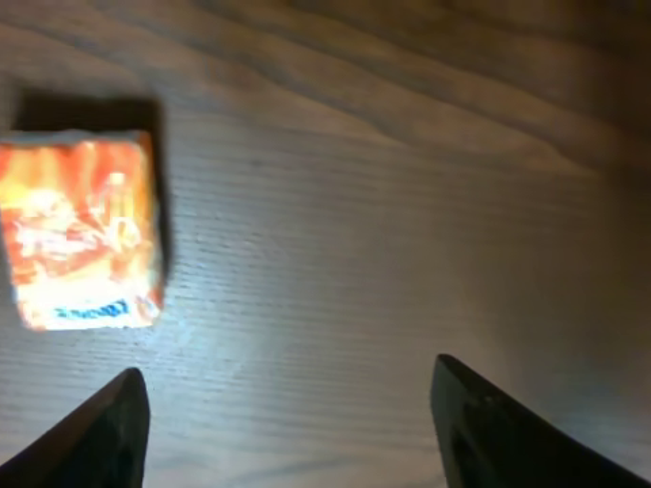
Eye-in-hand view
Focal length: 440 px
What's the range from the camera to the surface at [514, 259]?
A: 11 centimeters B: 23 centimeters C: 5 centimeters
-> B
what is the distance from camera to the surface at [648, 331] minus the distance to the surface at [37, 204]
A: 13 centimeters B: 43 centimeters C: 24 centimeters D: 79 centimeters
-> A
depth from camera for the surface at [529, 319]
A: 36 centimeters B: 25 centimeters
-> B
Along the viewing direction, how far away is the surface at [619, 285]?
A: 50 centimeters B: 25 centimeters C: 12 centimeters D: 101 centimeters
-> B
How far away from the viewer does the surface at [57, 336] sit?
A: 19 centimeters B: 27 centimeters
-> A
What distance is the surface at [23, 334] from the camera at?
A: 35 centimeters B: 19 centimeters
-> B
